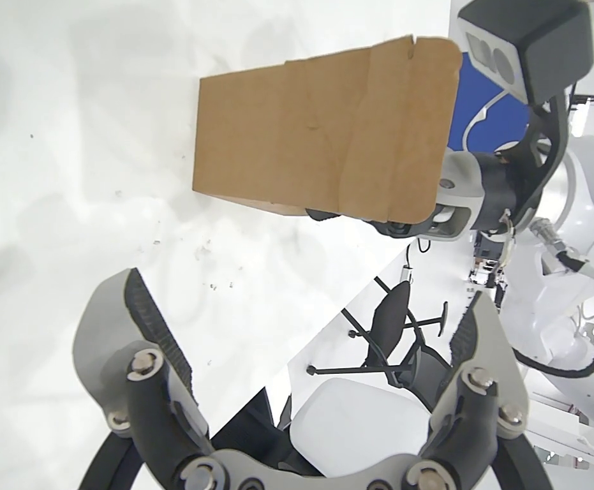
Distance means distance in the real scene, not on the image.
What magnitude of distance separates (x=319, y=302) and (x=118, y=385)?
14.14 inches

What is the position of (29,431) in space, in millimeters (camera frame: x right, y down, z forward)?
(-168, 114, 174)

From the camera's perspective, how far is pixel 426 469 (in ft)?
0.18

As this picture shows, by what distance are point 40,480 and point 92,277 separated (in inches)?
5.60

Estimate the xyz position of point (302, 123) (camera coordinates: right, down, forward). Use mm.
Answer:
(3, -69, 183)

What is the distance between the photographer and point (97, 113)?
0.18 metres

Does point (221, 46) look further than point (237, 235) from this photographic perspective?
No

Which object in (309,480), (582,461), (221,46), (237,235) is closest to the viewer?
(309,480)

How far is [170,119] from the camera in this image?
0.720 ft

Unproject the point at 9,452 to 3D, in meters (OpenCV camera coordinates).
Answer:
(-0.176, 0.124, 0.166)

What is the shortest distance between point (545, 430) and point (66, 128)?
8263 millimetres

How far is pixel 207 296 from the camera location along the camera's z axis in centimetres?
27.0

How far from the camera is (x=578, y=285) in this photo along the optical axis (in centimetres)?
25.8

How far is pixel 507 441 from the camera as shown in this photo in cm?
6.9

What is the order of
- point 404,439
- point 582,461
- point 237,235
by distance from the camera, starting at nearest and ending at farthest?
point 237,235 → point 404,439 → point 582,461

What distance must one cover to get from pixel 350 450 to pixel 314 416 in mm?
78

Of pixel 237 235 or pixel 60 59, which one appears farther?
pixel 237 235

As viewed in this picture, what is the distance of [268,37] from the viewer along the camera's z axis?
27.4 centimetres

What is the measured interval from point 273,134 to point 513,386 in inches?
6.90

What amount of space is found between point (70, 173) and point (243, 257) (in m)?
0.15

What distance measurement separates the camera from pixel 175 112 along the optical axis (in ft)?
0.73

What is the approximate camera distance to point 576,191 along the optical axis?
0.625 feet

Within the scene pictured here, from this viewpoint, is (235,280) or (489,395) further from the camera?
(235,280)
